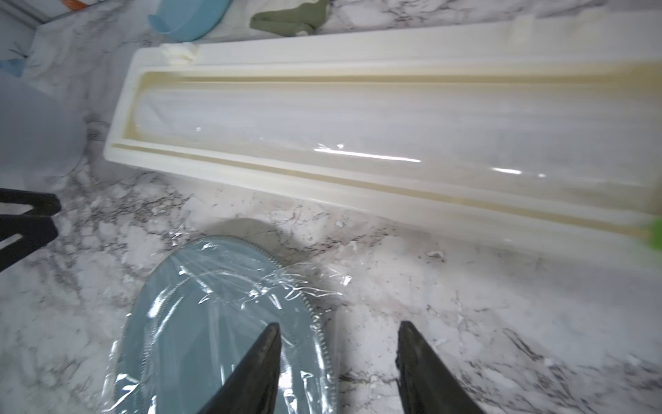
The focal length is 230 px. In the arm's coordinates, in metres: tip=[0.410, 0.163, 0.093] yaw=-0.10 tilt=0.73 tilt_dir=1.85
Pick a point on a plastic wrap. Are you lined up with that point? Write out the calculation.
Plastic wrap: at (221, 288)
Spot straight below the gripper: (368, 302)
Gap right in the image ≈ -0.136 m
Gap up in the image ≈ 0.003 m
Image right, in the arm's axes = (cos(yaw), sin(yaw)) = (cos(-0.10), sin(-0.10)) = (0.995, -0.100)
Image up, in the arm's axes = (-sin(yaw), cos(yaw)) = (0.100, 0.995)
Move = gap right * image right + gap up * image up = -0.136 * (0.995, -0.100) + 0.003 * (0.100, 0.995) = (-0.135, 0.017) m
Goal = tip + move = (0.410, 0.163) + (-0.135, 0.017) = (0.275, 0.180) m
Distance to move = sqrt((-0.135)^2 + 0.017^2) = 0.136 m
Lined up (within 0.02 m)? 0.136 >= 0.02, so no
